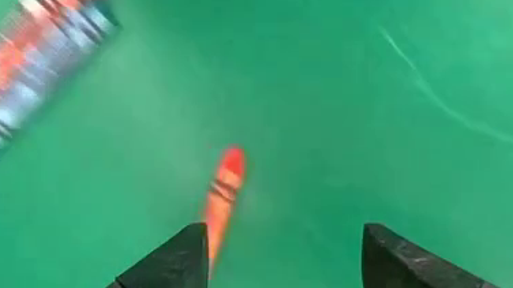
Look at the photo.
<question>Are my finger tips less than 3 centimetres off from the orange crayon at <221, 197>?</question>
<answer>No</answer>
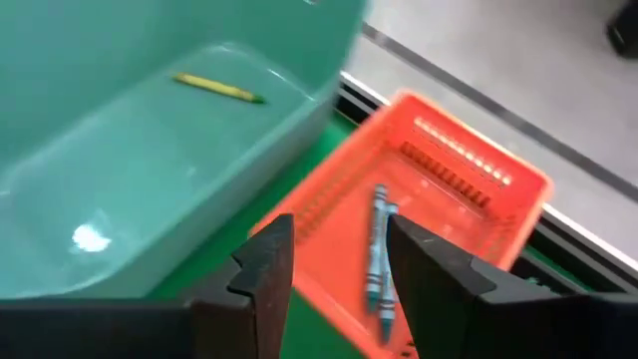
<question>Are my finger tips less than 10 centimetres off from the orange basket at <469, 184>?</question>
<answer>No</answer>
